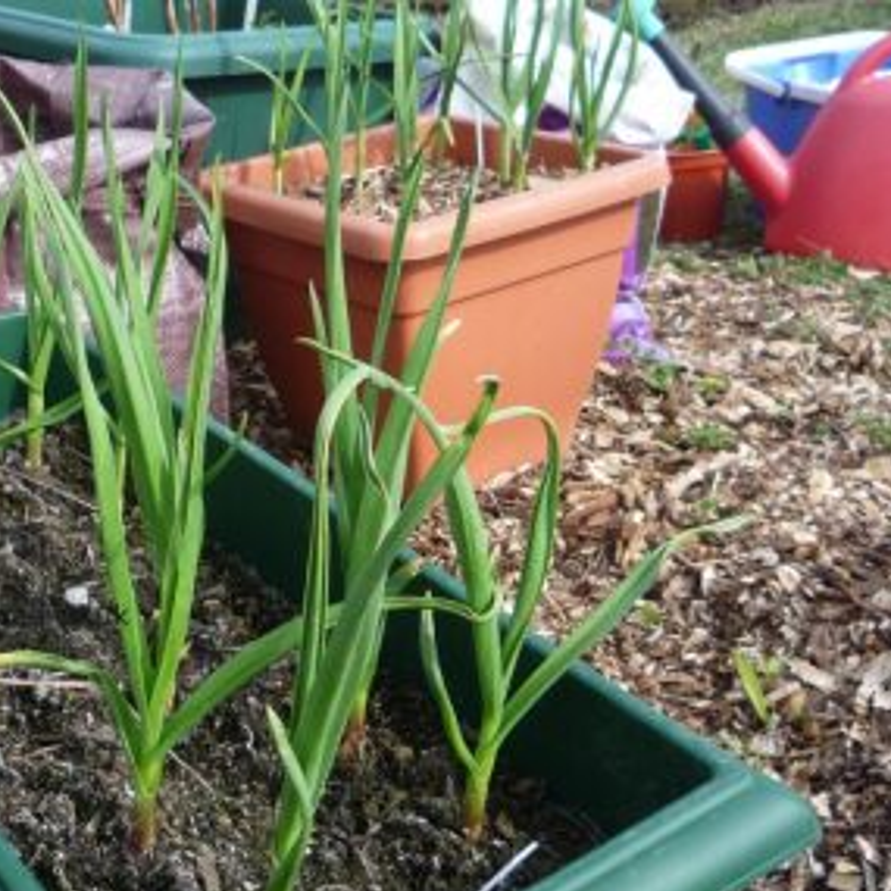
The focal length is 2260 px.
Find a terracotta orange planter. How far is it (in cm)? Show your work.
Pixel: (492, 295)
Edges: (236, 276), (614, 292)
Apparent size = sqrt((614 - 236)^2 + (292 - 276)^2) = 378 px
True size: about 30.5 cm
Depth = focal length * true size / apparent size = 2260 * 30.5 / 378 = 182.4 cm
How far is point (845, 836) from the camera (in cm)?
155.7
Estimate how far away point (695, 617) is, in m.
1.743
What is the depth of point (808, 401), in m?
2.041
